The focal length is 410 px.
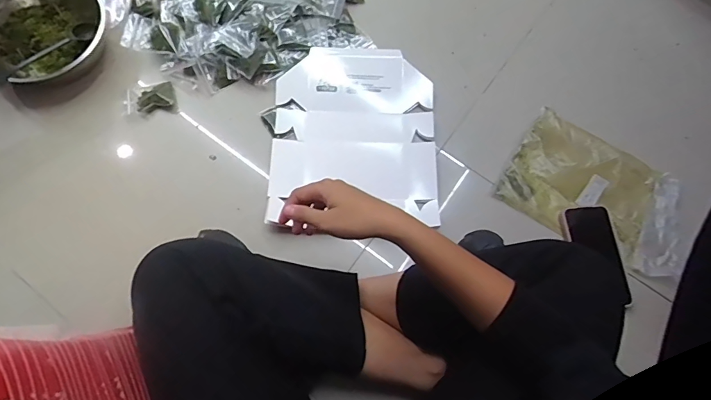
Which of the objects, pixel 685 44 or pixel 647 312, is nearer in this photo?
pixel 647 312

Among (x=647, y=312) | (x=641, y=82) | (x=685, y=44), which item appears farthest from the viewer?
(x=641, y=82)

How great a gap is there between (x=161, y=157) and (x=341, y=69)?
1.208 feet

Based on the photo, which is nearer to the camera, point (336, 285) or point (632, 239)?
point (336, 285)

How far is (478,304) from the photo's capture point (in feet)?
1.36

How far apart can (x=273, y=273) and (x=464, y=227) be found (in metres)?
0.33

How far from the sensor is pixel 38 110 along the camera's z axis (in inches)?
30.25

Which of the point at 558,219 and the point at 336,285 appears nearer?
the point at 336,285

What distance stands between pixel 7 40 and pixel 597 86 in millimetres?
1331

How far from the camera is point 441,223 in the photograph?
26.58 inches

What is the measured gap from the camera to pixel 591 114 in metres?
1.21

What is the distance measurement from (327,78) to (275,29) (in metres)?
0.14

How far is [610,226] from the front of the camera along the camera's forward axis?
70.5 centimetres

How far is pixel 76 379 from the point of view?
0.37 m

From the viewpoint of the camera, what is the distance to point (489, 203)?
71.1 cm

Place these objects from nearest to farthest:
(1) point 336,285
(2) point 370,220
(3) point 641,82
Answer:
(2) point 370,220 < (1) point 336,285 < (3) point 641,82

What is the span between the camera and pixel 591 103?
116.4 centimetres

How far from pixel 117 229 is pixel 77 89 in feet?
0.98

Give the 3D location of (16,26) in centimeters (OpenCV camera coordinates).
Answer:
(-62.9, -32.2, 76.9)

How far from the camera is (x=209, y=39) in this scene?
76.2 centimetres

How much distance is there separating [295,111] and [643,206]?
2.062 feet

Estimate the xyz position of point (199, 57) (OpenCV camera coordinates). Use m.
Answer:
(-0.287, -0.262, 0.765)

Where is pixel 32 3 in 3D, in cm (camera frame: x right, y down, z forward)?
(-60.3, -36.6, 77.4)
